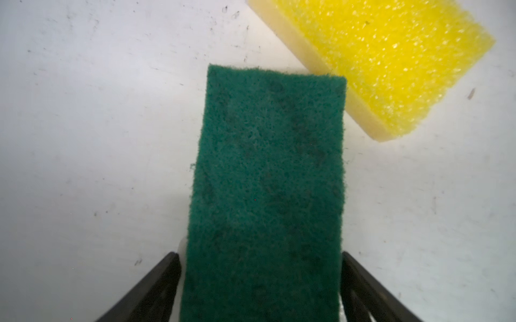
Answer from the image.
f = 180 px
- Horizontal direction for moving the yellow sponge at <402, 47> to the dark green sponge at <244, 158>? (left/right)
- left
- in the picture, is the yellow sponge at <402, 47> down or up relative to the dark green sponge at <244, 158>?
- up
